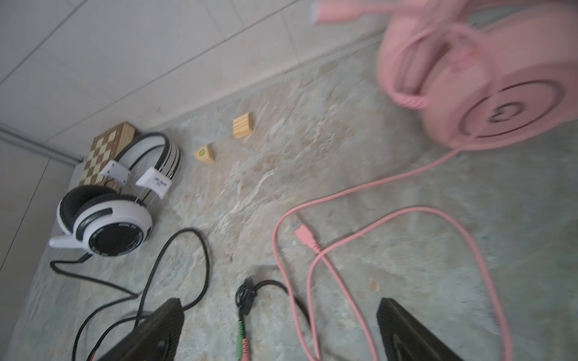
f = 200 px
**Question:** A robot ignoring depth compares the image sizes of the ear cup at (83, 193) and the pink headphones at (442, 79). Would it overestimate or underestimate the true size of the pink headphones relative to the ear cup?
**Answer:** overestimate

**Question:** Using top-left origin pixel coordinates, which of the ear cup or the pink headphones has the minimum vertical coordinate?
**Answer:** the pink headphones

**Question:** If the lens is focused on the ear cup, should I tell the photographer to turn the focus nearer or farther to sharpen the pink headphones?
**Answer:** nearer

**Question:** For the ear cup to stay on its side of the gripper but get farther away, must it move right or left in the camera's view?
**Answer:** left

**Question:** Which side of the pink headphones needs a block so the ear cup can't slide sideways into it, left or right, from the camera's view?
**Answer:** left

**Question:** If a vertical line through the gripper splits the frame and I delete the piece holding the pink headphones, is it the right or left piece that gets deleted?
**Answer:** right

